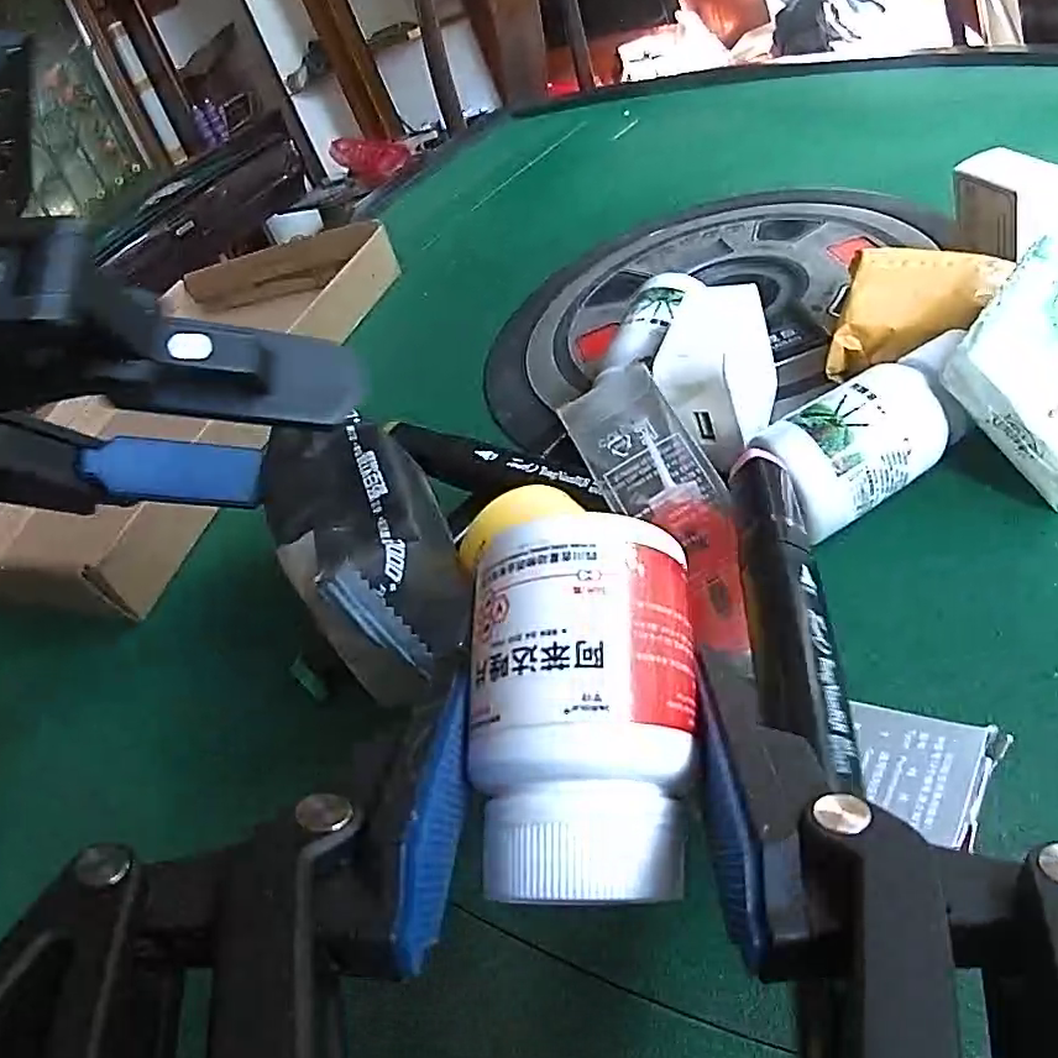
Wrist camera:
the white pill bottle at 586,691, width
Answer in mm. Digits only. 31
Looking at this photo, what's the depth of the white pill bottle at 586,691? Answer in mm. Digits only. 97
